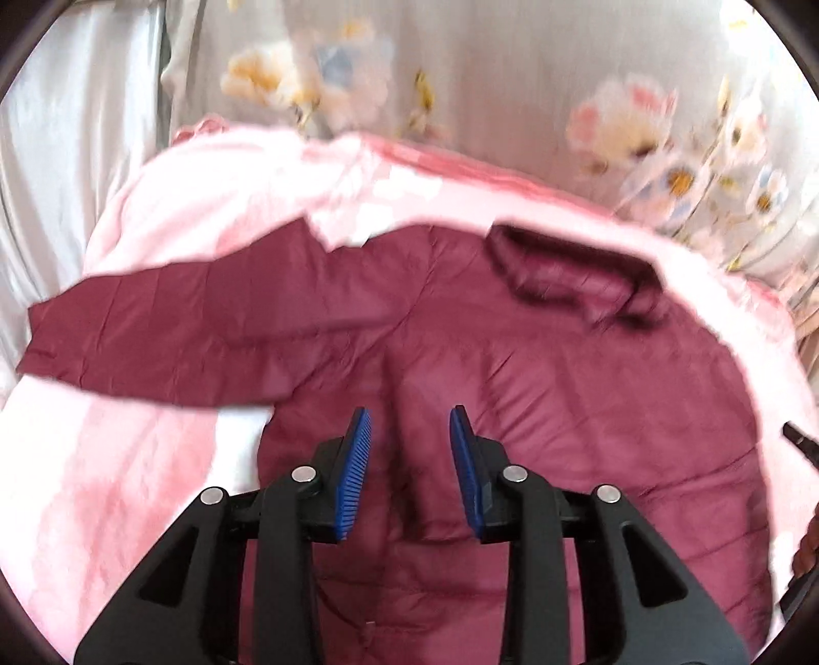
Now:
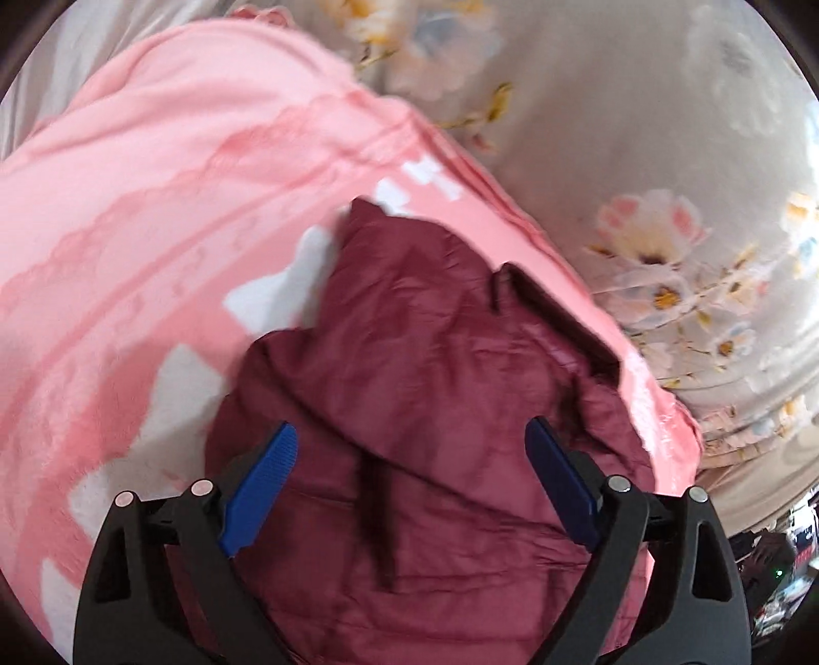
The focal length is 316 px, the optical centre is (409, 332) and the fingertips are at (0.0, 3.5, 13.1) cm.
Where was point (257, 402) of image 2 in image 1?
[292, 421]
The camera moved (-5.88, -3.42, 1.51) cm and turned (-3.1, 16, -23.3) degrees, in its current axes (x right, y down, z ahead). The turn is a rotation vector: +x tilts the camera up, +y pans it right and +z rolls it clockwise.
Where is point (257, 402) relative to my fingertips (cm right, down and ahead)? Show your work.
Same point in image 1: (292, 421)
Lens distortion: large, but it mostly cancels out here
With the camera's turn undone = (292, 421) rotated by (3.1, -16, 23.3) degrees = (152, 335)
Shift in x = 152 - 257 = -105 px
Pixels from centre = 152 - 409 = -257 px
Depth = (focal length · move right - pixels from centre · move ahead) / shift = (316 · (-5.88) - (-257) · 1.51) / (-105) = (-1858.08 - (-388.07)) / (-105) = -1470.01 / (-105) = 14.0 cm
Right of the camera ≈ -7.5 cm
Down from the camera ≈ 3.5 cm
From the fingertips = (right, down, depth) - fingertips = (-7.5, 3.5, 14.0) - (0.0, 3.5, 13.1) = (-7.5, 0.0, 0.9) cm
Is that point where the fingertips would close? no
